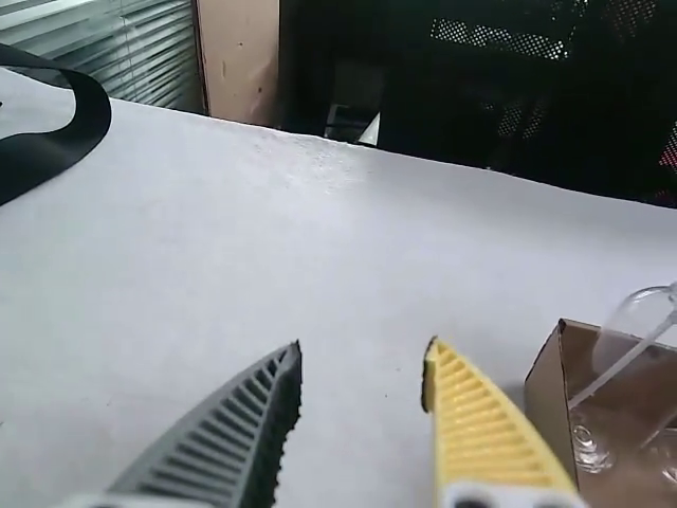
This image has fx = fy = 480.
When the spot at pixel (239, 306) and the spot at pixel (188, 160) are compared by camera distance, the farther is the spot at pixel (188, 160).
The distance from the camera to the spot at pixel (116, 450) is 22.0 cm.
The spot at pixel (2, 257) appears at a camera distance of 30.6 cm.
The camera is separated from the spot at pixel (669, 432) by 24.8 cm.
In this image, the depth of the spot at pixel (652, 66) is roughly 51.6 cm.
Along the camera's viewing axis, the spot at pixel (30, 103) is 47.9 cm out.
